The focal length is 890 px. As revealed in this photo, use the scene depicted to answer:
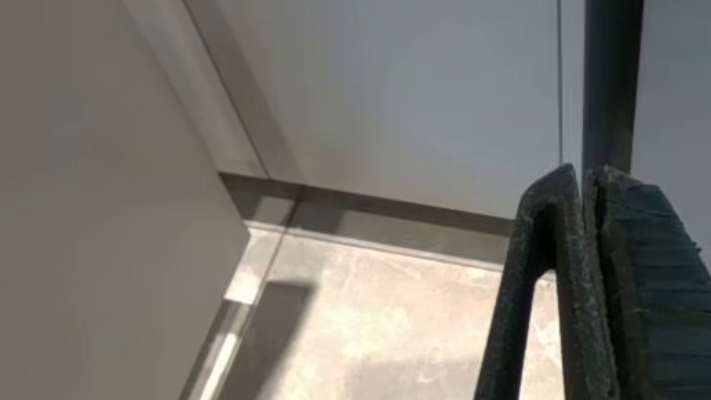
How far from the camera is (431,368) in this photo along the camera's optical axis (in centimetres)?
90.2

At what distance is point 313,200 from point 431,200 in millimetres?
179

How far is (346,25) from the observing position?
0.70 metres

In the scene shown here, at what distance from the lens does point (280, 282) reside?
983 millimetres

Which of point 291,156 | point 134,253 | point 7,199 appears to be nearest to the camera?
point 7,199

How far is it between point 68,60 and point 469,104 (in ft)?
0.97

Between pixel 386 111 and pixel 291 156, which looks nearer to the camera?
pixel 386 111

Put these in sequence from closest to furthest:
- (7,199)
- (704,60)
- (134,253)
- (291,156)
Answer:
(704,60) < (7,199) < (134,253) < (291,156)

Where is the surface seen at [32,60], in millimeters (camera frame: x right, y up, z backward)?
(-195, 86, -595)

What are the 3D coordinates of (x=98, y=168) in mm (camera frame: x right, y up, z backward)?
(-179, 21, -675)

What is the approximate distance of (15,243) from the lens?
609mm

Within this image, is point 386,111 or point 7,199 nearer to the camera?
point 7,199

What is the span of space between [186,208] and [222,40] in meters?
0.15

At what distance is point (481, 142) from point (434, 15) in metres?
0.15

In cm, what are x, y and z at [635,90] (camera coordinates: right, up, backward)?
(17.8, 7.1, -55.1)

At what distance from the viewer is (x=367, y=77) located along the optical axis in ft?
2.46

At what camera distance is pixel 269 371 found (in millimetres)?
936

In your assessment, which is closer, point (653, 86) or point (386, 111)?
point (653, 86)

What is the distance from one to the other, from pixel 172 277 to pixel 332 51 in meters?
0.24

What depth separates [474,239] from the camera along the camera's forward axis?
0.95m

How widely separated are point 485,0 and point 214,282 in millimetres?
392

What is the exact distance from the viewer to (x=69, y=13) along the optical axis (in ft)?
2.04

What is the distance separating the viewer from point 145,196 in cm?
73.9
